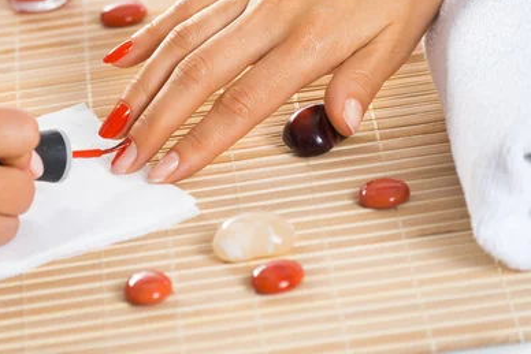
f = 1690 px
Going straight from the point at (427, 104) to the red glass stone @ (311, 131) covers 6.2 centimeters.
Looking through the camera, the decorative stone @ (253, 237) is about 67.7 centimeters away.
The camera is separated from the red glass stone @ (311, 131) by 72.9 centimeters.
The image puts the point at (223, 174) at a depth of 73.2 centimeters.
The nail polish brush @ (58, 155) has a depth from the camera of 73.0 centimeters.
The point at (427, 104) sits 75.6 centimeters from the camera.
